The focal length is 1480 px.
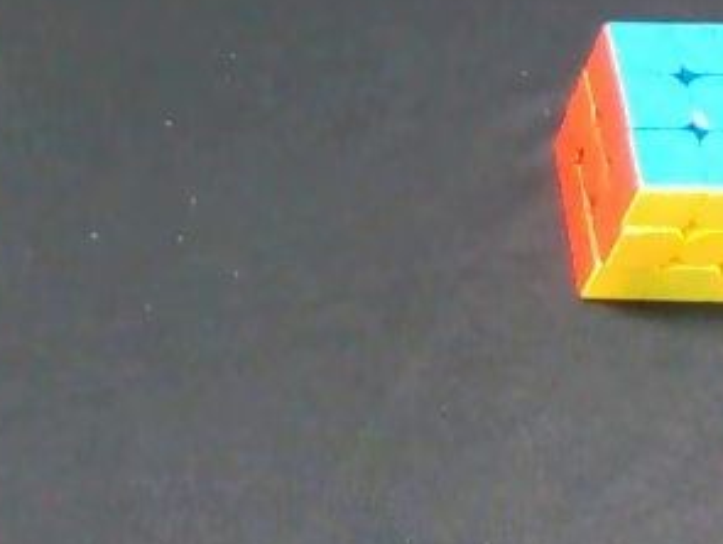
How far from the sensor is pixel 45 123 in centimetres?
42.7

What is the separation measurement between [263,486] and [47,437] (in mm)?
56

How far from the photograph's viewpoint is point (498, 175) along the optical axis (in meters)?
0.44

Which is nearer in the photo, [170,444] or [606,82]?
[170,444]

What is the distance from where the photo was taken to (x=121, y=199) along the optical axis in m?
0.42

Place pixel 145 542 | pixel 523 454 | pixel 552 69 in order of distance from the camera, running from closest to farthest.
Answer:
pixel 145 542 → pixel 523 454 → pixel 552 69

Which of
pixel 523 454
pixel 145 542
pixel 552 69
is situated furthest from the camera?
pixel 552 69

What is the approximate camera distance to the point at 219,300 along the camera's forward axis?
404 mm

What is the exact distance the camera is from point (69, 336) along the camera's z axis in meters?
0.39

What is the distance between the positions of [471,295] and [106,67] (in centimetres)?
12.9

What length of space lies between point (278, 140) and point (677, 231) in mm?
117

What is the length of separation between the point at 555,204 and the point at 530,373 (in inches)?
2.31

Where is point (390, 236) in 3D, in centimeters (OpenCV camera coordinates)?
(0.8, -1.0, 42.6)

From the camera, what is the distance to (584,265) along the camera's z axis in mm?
422

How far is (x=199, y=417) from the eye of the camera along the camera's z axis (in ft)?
1.26

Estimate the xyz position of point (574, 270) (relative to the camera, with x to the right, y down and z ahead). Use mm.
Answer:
(61, 0, 430)

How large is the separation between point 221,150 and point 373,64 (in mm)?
59

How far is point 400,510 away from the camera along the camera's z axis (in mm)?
380

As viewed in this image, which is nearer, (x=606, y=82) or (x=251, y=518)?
(x=251, y=518)

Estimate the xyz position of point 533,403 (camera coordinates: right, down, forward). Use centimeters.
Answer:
(4.6, 3.5, 40.4)

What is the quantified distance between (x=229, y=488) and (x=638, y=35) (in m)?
0.16

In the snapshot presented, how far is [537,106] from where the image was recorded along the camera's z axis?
0.46 m
